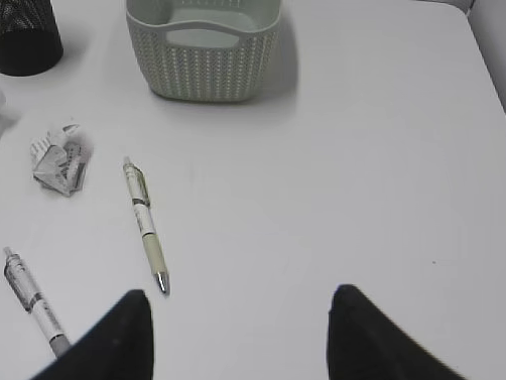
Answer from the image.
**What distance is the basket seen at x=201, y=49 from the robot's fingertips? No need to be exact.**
38 cm.

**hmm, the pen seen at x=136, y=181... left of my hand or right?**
Left.

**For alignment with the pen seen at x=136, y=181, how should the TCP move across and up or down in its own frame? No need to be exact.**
Left: 9 cm and down: 7 cm.

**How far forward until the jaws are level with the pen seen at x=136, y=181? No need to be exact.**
31 cm.

